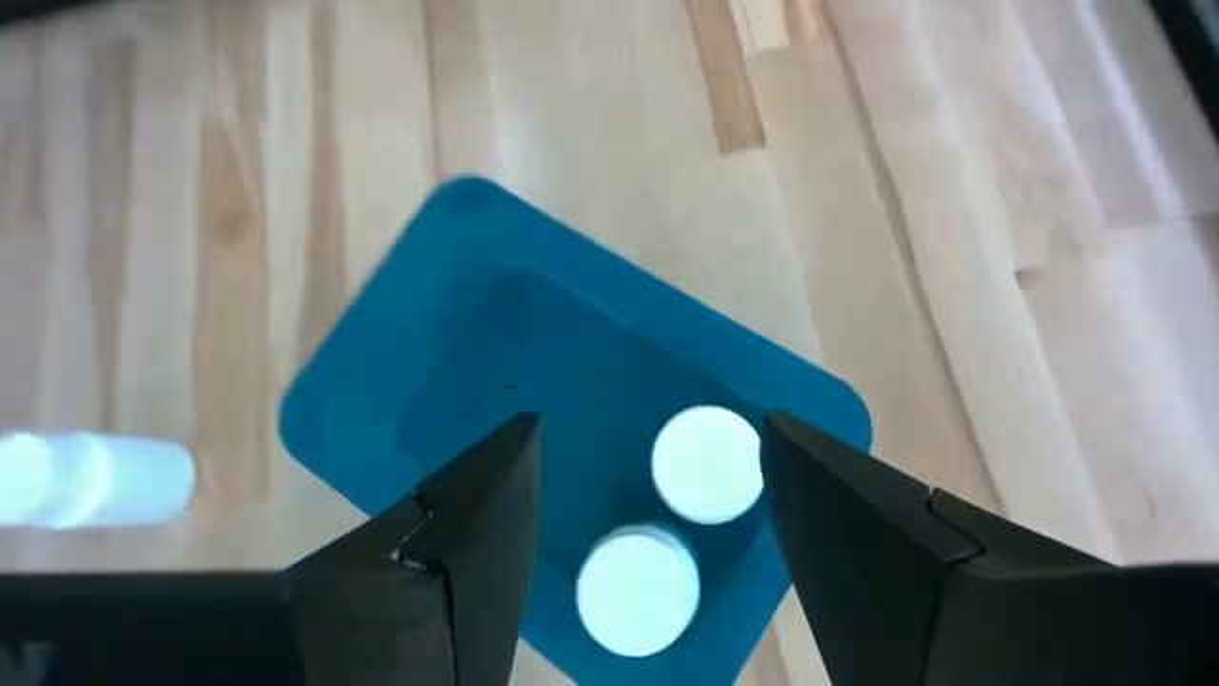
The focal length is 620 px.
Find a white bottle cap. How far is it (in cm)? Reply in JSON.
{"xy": [637, 584], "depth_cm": 19.1}
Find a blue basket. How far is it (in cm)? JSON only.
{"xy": [505, 322], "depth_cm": 29.7}
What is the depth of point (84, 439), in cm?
25.6
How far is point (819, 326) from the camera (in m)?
0.275
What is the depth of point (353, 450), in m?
0.260
